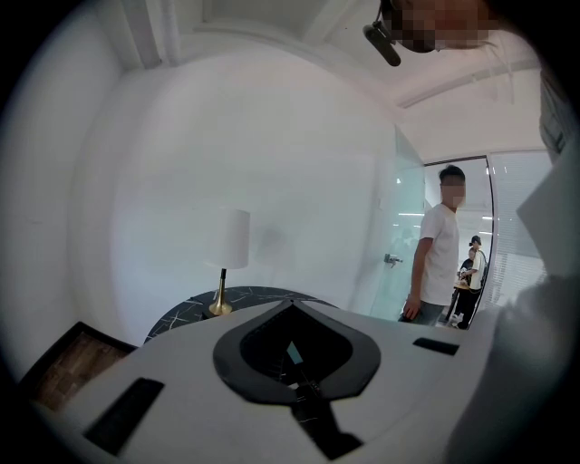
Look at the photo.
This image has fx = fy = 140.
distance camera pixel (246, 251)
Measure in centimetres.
approximately 41.9 centimetres

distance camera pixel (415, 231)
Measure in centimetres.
approximately 130.0 centimetres

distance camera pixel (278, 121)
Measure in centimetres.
approximately 68.1 centimetres

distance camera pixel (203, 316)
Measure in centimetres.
approximately 37.8 centimetres

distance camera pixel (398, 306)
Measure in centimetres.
approximately 131.0 centimetres

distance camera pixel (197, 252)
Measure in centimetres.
approximately 59.9 centimetres

